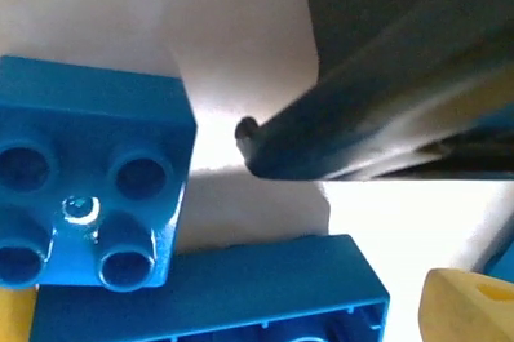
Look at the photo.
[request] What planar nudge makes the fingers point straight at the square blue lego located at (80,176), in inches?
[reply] left by 0.9 in, then up by 1.2 in
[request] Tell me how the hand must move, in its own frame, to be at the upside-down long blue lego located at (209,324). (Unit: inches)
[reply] left by 0.1 in, then down by 0.1 in, then back by 0.3 in
